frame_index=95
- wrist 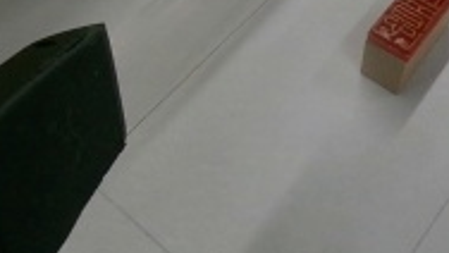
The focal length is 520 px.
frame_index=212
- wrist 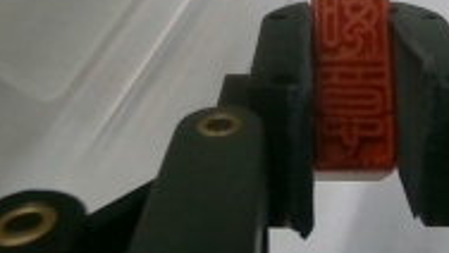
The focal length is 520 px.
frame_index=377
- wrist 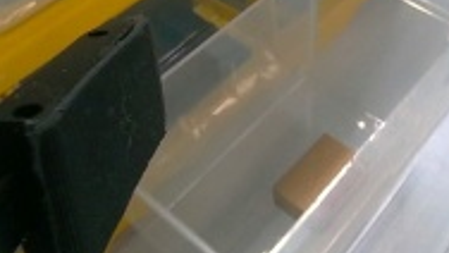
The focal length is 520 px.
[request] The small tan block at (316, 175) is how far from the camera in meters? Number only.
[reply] 0.244
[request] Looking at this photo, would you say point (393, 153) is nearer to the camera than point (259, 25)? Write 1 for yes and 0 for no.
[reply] 1
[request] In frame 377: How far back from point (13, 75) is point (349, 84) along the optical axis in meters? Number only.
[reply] 0.088
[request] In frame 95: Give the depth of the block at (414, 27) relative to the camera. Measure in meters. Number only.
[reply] 0.145
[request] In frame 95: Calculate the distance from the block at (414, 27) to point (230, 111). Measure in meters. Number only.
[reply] 0.063
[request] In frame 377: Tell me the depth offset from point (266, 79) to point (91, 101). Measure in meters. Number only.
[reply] -0.147
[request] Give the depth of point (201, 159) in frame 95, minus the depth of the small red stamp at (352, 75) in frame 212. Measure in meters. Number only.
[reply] 0.059
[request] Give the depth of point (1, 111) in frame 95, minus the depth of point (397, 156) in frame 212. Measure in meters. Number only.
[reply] -0.029
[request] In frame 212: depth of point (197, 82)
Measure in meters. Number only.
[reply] 0.181
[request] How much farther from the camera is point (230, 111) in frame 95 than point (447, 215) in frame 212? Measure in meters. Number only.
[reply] 0.081
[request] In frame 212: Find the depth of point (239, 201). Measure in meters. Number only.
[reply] 0.065
